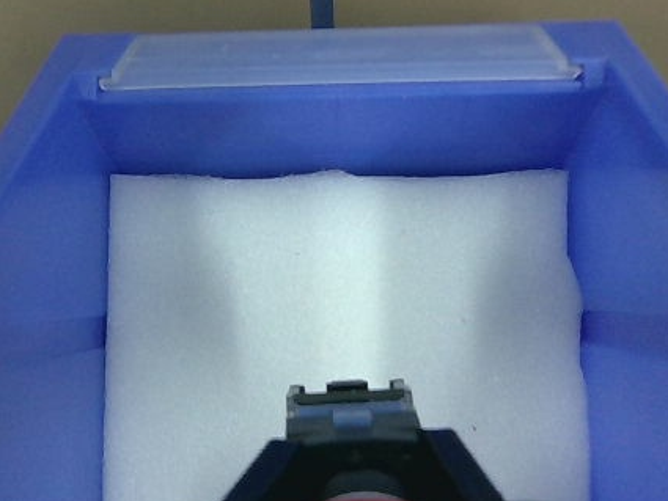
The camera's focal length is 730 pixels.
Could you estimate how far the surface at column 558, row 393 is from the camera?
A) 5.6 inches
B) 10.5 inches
B
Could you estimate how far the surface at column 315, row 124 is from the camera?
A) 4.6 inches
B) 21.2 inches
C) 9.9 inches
C
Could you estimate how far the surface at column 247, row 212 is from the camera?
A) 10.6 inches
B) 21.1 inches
A
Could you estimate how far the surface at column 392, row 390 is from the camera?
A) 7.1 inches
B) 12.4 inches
A
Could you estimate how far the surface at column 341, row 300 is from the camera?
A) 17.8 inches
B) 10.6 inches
B
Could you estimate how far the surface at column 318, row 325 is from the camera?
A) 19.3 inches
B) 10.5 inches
B
